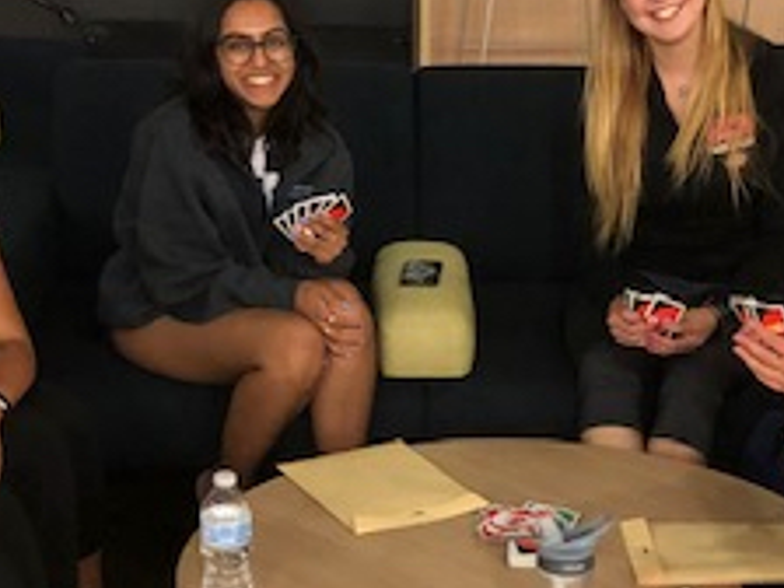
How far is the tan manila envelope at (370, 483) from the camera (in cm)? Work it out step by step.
Opposite edges: (280, 470), (487, 504)
Actual span ≈ 33.1 cm
Apparent span = √((487 − 280)² + (504 − 470)²) = 210 px
Focal length ≈ 1790 px
Distance from the camera = focal length × actual span ÷ apparent span = 1790 × 33.1 ÷ 210 = 282.1 cm
